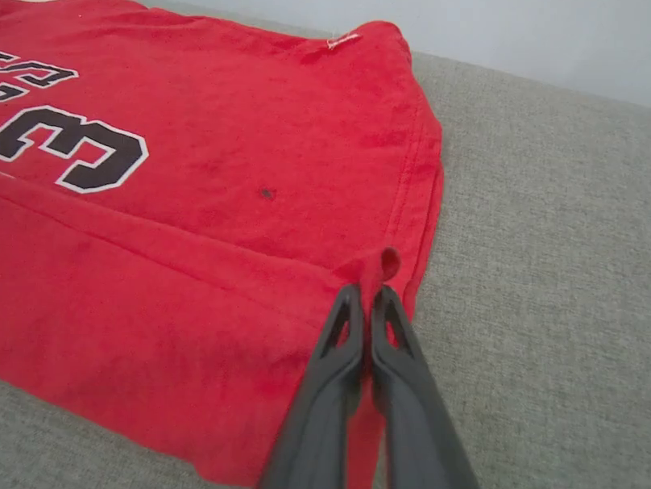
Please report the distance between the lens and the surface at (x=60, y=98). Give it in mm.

235 millimeters

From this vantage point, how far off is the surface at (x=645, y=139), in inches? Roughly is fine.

10 inches

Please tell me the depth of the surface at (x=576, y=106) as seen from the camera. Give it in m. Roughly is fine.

0.29 meters

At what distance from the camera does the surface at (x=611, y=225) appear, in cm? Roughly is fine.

20 centimeters

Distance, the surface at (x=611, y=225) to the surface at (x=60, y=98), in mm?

317 millimeters

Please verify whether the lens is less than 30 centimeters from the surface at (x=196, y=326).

yes

